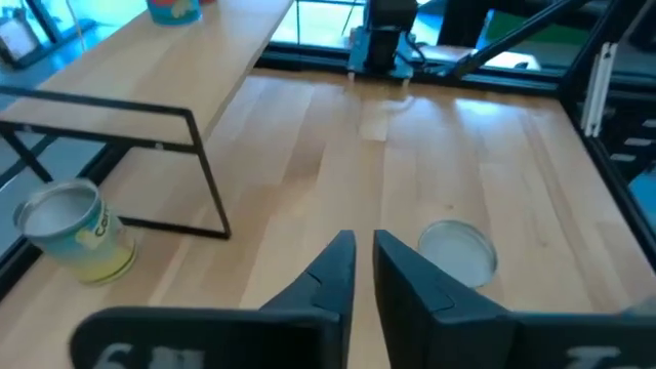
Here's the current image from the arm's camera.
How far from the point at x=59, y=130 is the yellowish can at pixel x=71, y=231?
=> 9 cm
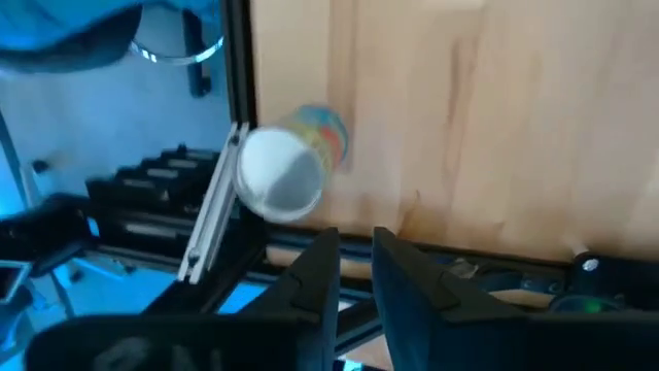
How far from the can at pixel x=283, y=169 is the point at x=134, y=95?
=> 125 cm
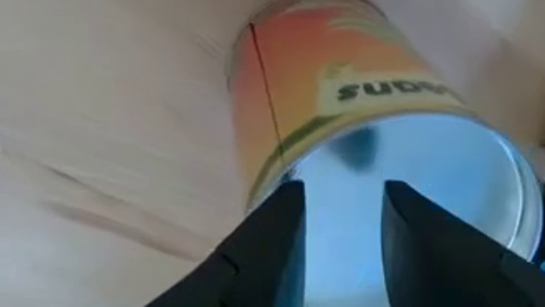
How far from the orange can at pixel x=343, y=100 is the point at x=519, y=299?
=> 6 cm
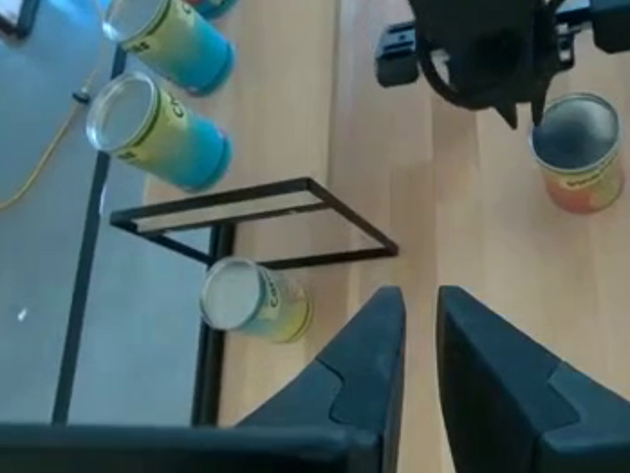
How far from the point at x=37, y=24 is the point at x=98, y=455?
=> 314 cm
